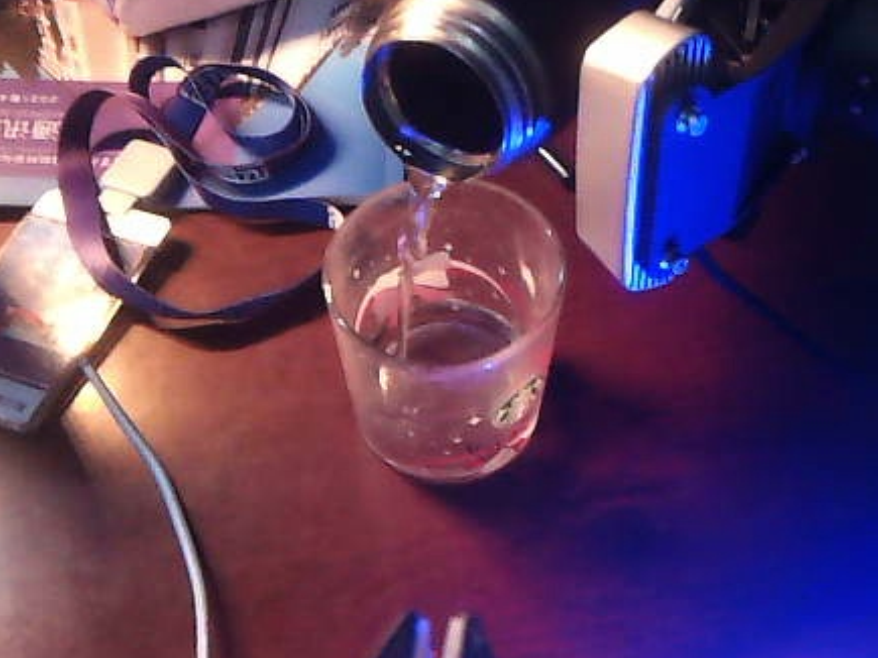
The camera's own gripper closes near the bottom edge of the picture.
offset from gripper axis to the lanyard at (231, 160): Left: 5.1 inches, down: 3.2 inches
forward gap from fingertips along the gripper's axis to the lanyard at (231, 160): 12.6 inches
